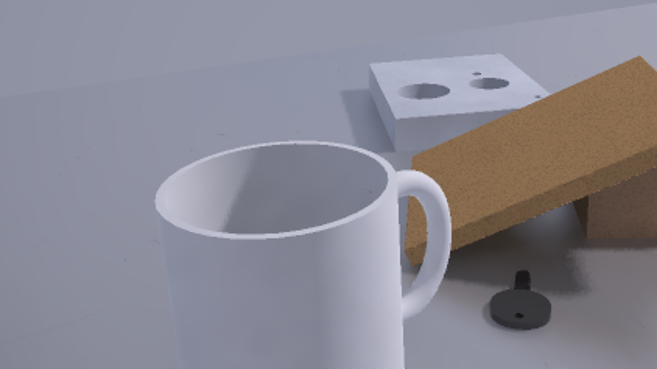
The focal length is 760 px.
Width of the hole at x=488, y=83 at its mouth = 32 millimetres
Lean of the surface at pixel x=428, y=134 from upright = 0°
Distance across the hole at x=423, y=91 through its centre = 42 millimetres
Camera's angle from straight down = 67°
